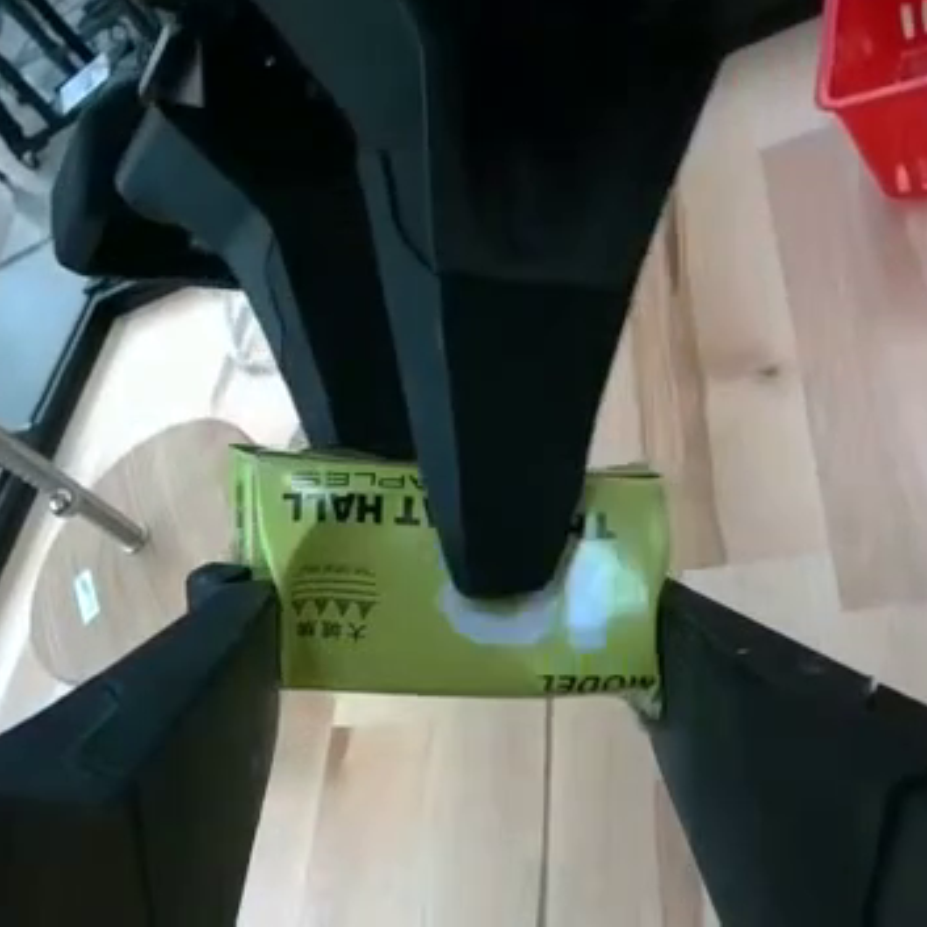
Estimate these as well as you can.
Question: Say how far the tool tip is from the yellow-green box at (x=442, y=576). Give it in inches.
Answer: 0.5 in.

